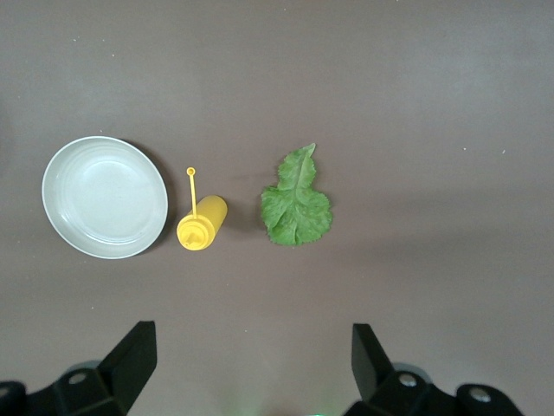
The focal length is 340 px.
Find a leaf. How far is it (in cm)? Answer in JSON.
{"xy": [297, 216], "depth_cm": 54.3}
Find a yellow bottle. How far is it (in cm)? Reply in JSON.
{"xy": [199, 227], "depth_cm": 41.1}
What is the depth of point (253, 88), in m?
0.52
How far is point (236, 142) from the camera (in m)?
0.54
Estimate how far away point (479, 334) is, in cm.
61.1
